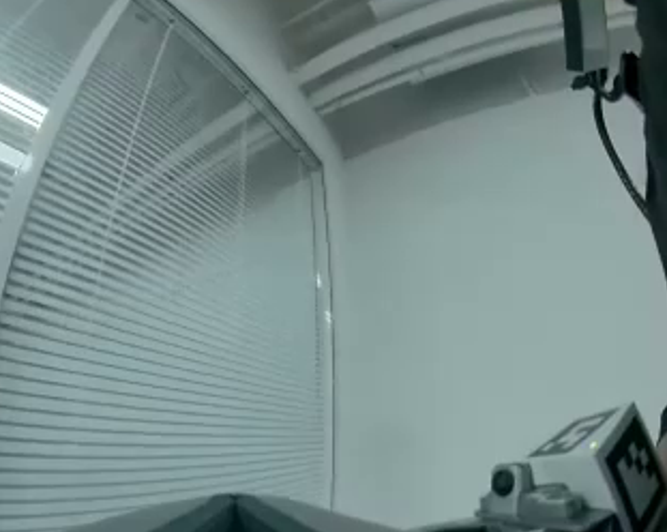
<question>The spot at x=318, y=121 or the spot at x=239, y=397: which one is farther away from the camera? Use a full sentence.</question>
<answer>Comparing how far the spot at x=318, y=121 and the spot at x=239, y=397 are from the camera, the farther is the spot at x=318, y=121.</answer>
<question>Let me know the depth of the spot at x=71, y=337. Use a full sentence.</question>
<answer>Measured from the camera, the spot at x=71, y=337 is 362 mm away.</answer>
<question>Compare the spot at x=18, y=239 with the spot at x=181, y=284: which one is closer to the camera? Use a full sentence.</question>
<answer>Looking at the spot at x=18, y=239 and the spot at x=181, y=284, what sits nearer the lens is the spot at x=18, y=239.</answer>
<question>Distance of the spot at x=318, y=121 relative to the spot at x=380, y=350? Use a full sentence.</question>
<answer>Measured in 3D, the distance from the spot at x=380, y=350 to the spot at x=318, y=121 is 1157 mm.</answer>
